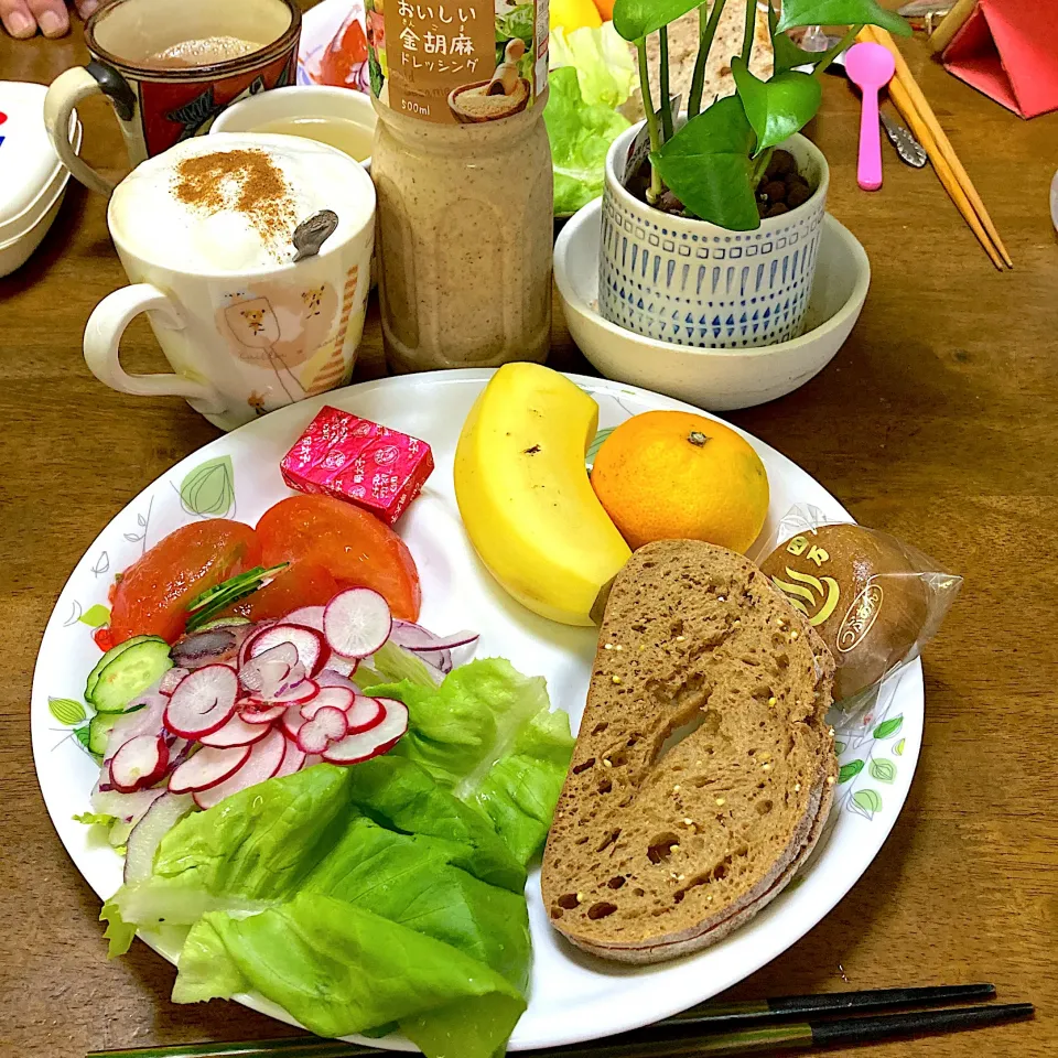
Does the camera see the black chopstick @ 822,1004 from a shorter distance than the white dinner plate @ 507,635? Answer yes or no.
Yes

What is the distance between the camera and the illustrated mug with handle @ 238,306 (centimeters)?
About 52.9 cm

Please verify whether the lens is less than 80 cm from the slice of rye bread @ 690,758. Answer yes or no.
Yes

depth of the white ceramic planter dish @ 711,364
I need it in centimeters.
About 56.6 cm

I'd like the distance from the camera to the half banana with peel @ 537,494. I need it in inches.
About 20.9 in

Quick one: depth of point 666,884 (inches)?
About 17.6 in

